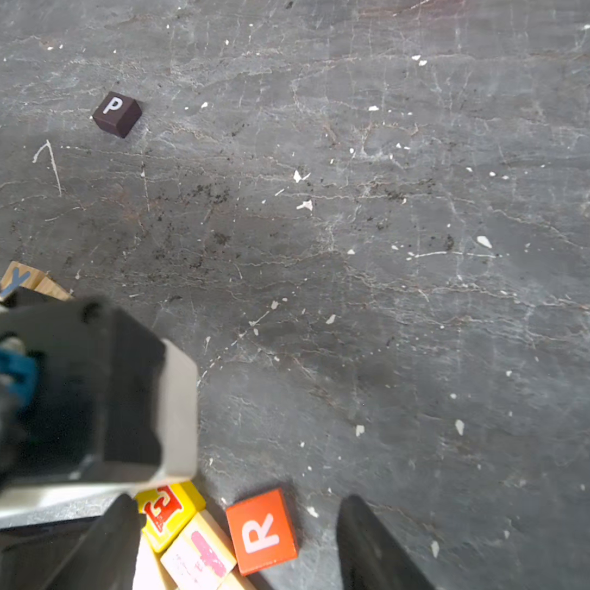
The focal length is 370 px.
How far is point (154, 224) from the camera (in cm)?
28.1
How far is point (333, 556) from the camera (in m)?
0.185
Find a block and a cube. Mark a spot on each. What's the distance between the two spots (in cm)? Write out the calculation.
Block: pixel (259, 520), depth ≈ 18.5 cm
Cube: pixel (169, 506), depth ≈ 19.3 cm
Gap across the image ≈ 4.7 cm
Depth gap = 19.3 - 18.5 = 0.8 cm
Straight-line distance = √(gap across the image² + depth gap²) = √(4.7² + 0.8²) = 4.8 cm
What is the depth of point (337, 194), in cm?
25.4
